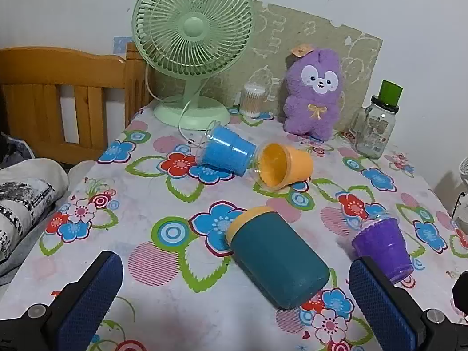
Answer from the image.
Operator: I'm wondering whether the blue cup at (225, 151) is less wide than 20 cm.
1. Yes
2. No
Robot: 1. Yes
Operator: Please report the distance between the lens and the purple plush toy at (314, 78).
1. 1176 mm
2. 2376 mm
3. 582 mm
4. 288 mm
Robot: 3. 582 mm
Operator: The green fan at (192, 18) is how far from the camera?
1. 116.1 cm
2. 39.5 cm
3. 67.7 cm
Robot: 2. 39.5 cm
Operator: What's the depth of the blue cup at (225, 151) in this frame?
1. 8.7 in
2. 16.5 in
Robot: 2. 16.5 in
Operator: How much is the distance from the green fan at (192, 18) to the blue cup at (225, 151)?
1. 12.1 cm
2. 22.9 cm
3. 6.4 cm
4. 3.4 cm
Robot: 2. 22.9 cm
